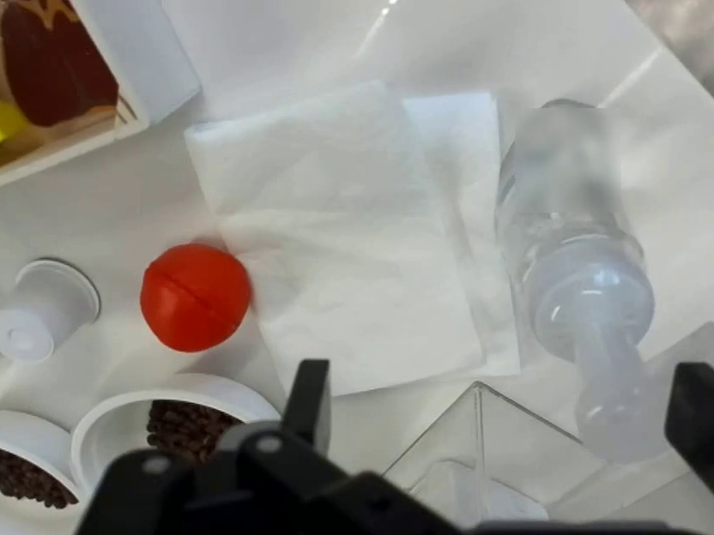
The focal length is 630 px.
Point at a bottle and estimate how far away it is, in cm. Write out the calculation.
Pixel: (573, 254)
Edges: (518, 302), (643, 267)
Span in pixels = sqrt((643 - 518)^2 + (302 - 267)^2) = 130 px
Actual span: about 4.5 cm
Depth = focal length * actual span / span in pixels = 630 * 4.5 / 130 = 21.8 cm
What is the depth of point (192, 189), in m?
0.34
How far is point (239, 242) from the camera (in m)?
0.35
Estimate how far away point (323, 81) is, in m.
0.31
